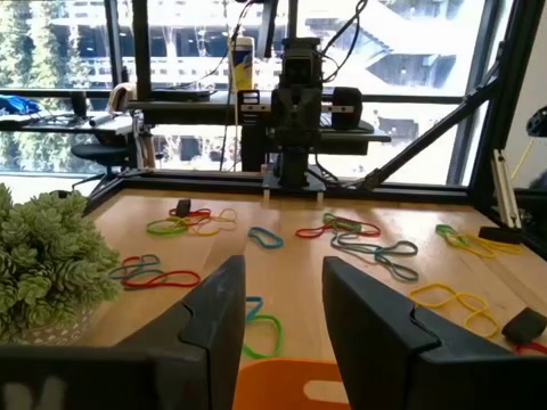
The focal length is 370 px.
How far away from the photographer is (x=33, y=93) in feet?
8.05

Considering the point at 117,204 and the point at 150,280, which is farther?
the point at 117,204

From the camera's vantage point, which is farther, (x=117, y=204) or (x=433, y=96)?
(x=433, y=96)

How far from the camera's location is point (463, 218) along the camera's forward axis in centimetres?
69.5

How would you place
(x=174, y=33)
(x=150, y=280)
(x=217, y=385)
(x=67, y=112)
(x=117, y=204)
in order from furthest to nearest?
(x=174, y=33)
(x=67, y=112)
(x=117, y=204)
(x=150, y=280)
(x=217, y=385)

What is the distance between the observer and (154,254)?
0.50m

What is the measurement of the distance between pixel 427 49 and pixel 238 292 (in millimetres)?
3061

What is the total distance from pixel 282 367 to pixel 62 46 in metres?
3.22

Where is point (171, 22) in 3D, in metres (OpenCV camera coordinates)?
(-0.722, -1.290, 2.549)

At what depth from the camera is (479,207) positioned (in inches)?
29.60

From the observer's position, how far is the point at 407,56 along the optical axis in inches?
107.01

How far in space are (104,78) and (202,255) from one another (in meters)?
2.79

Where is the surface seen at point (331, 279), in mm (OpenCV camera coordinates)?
(15, 20, 99)

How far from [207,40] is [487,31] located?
6.348ft

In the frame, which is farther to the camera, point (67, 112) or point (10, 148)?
point (10, 148)

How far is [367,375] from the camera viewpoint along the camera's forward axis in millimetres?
78

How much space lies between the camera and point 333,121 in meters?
0.59

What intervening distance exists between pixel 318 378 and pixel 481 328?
0.25 metres

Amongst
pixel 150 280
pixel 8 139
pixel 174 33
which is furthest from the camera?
pixel 8 139

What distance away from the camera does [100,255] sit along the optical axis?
0.30 m

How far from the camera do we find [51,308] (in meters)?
0.26

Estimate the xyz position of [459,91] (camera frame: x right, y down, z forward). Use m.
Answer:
(1.357, -0.831, 2.831)

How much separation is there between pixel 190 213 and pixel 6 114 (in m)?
2.03
